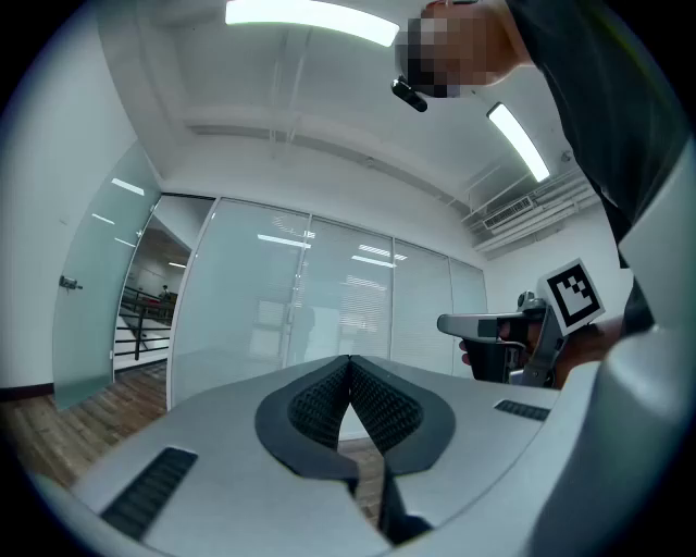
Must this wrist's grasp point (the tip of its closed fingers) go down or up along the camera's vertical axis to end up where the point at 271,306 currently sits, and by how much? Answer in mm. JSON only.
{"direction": "down", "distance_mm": 202}

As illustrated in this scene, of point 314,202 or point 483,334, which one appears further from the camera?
point 314,202

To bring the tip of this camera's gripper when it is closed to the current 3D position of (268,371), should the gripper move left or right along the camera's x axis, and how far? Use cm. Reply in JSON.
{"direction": "left", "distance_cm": 70.9}

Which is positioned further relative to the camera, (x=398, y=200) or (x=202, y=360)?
(x=398, y=200)

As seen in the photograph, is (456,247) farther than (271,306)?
Yes

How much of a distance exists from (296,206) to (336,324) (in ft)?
4.538

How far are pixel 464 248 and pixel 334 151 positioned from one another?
283.4 cm

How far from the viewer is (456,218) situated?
2.880 m

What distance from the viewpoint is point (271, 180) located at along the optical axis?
1.726 metres

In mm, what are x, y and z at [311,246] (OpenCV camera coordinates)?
(-380, -343, 1712)

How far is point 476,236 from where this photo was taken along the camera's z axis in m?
3.033

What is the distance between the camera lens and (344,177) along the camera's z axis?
2112 millimetres

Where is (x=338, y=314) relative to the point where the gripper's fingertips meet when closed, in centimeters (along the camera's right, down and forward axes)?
(-9.3, 31.5, 152.0)

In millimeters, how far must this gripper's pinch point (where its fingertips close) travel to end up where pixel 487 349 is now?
185

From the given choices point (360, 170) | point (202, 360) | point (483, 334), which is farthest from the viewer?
point (360, 170)

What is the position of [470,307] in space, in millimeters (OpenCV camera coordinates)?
(2055, 482, 2349)

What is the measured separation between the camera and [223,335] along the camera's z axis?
3.955ft

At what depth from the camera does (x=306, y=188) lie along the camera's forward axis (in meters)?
1.856

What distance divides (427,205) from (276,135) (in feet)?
8.657

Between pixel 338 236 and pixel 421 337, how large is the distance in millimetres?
1594

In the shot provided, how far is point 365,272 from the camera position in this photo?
73.23 inches

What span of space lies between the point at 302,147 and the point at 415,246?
7.311 feet

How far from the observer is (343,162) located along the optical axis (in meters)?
2.191

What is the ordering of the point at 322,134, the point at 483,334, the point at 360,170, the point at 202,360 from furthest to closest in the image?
the point at 360,170 → the point at 322,134 → the point at 202,360 → the point at 483,334

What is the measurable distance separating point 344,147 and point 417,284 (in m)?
2.090

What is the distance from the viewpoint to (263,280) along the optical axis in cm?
145.6

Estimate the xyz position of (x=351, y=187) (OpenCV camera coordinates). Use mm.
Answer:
(65, -1263, 2109)
